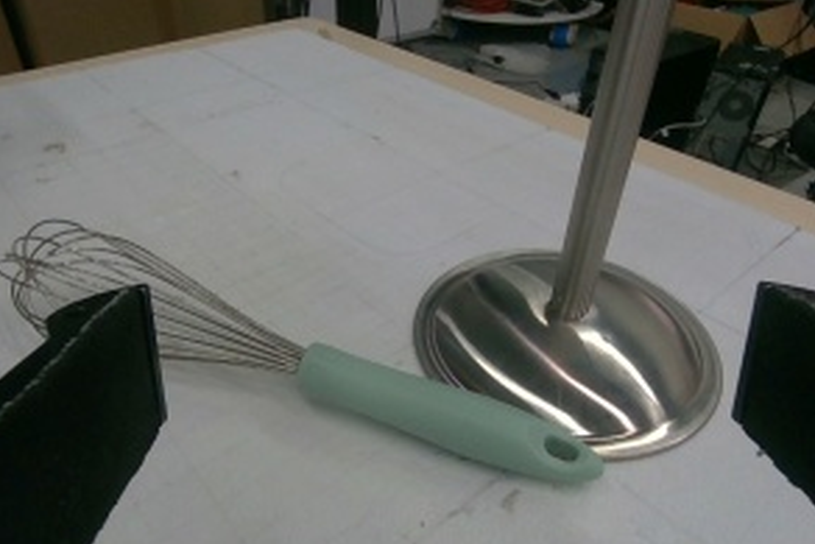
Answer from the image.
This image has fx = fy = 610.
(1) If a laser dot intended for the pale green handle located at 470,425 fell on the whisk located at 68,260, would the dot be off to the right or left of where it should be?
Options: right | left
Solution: left
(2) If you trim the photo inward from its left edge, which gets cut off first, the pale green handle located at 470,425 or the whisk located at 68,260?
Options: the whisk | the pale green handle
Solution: the whisk
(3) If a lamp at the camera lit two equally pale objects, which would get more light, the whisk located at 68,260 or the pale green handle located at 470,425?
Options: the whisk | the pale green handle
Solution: the pale green handle
